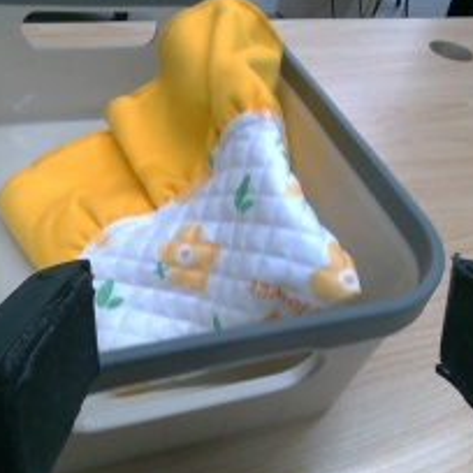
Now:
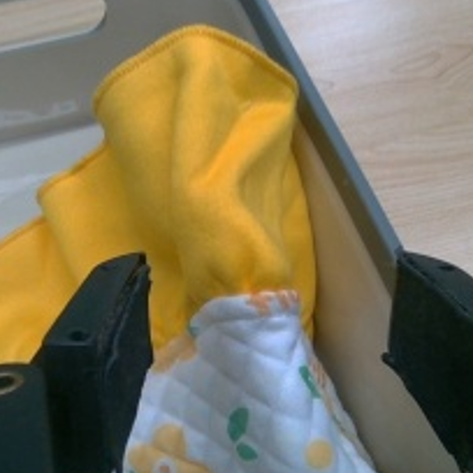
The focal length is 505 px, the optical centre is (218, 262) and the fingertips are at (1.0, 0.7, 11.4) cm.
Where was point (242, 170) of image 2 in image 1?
[251, 60]
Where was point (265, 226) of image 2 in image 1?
[264, 85]
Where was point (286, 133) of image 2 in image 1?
[275, 65]
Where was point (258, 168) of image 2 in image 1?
[260, 67]
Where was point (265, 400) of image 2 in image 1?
[262, 163]
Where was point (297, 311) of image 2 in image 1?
[282, 127]
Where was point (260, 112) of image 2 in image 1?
[261, 49]
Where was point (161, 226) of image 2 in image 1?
[197, 99]
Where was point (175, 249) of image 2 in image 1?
[208, 104]
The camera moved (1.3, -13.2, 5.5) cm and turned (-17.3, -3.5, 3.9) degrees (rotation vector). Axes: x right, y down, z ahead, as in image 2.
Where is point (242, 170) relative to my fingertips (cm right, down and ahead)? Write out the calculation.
In image 1: (251, 60)
Lens distortion: small
Corrected for the turn = (251, 60) rotated by (17.3, 3.5, -3.9) degrees = (269, -154)
Disparity in y = -154 - 170 = -324 px
Pixels from centre = -154 - 262 = -416 px
Depth = (focal length × move down - pixels from centre × move ahead) / disparity = (505 × (-13.2) - (-416) × 5.5) / (-324) = (-6666 - (-2288)) / (-324) = -4378 / (-324) = 13.5 cm
Right of the camera = (x - centre x) × depth / focal length = (242 - 218) × 13.5 / 505 = 0.6 cm
Down from the camera = (y - centre y) × depth / focal length = (170 - 262) × 13.5 / 505 = -2.5 cm
From the fingertips = (right, down, depth) - fingertips = (0.6, -2.5, 13.5) - (1.0, 0.7, 11.4) = (-0.4, -3.2, 2.1) cm
Between the fingers? no
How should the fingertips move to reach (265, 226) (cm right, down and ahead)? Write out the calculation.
In image 1: (264, 85)
Lens distortion: small
Corrected for the turn = (264, 85) rotated by (17.3, 3.5, -3.9) degrees = (286, -120)
Disparity in y = -120 - 226 = -346 px
Pixels from centre = -120 - 262 = -382 px
Depth = (focal length × move down - pixels from centre × move ahead) / disparity = (505 × (-13.2) - (-382) × 5.5) / (-346) = (-6666 - (-2101)) / (-346) = -4565 / (-346) = 13.2 cm
Right of the camera = (x - centre x) × depth / focal length = (265 - 218) × 13.2 / 505 = 1.2 cm
Down from the camera = (y - centre y) × depth / focal length = (226 - 262) × 13.2 / 505 = -0.9 cm
From the fingertips = (right, down, depth) - fingertips = (1.2, -0.9, 13.2) - (1.0, 0.7, 11.4) = (0.2, -1.6, 1.8) cm
Between the fingers? no
